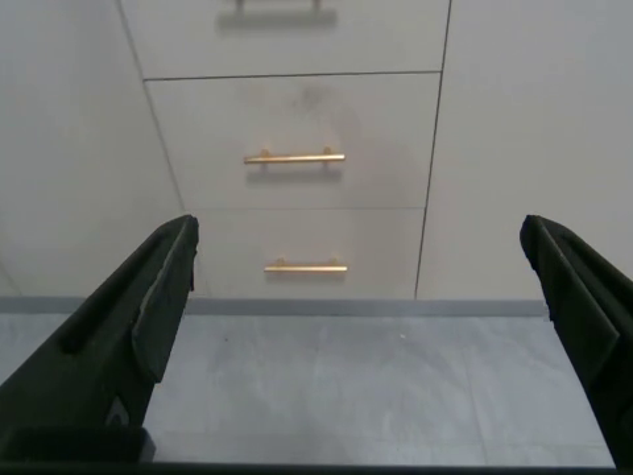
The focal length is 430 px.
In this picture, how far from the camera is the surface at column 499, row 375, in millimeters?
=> about 819mm
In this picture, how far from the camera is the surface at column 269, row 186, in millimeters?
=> about 729mm
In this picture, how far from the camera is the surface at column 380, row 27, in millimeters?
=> about 551mm
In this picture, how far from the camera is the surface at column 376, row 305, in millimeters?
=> about 946mm
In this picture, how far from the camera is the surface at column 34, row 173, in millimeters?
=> about 744mm
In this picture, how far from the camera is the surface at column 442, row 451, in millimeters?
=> about 736mm
